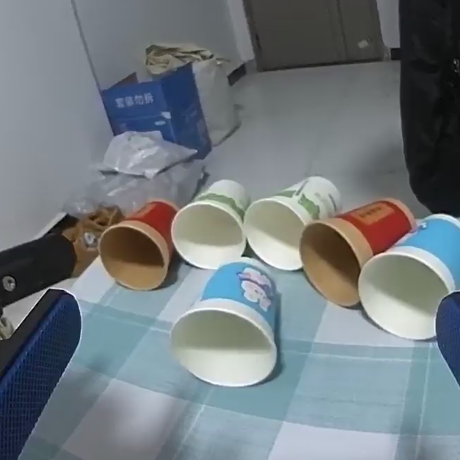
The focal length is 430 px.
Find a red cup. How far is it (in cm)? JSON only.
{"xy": [324, 249], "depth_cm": 36.1}
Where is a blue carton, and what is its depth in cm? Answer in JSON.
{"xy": [165, 104], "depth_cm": 149.4}
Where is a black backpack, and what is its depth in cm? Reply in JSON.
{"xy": [456, 95], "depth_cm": 52.6}
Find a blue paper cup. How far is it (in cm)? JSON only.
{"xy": [223, 341], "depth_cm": 28.9}
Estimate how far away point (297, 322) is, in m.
0.323
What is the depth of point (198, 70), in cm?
168.9
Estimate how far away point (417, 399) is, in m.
0.232
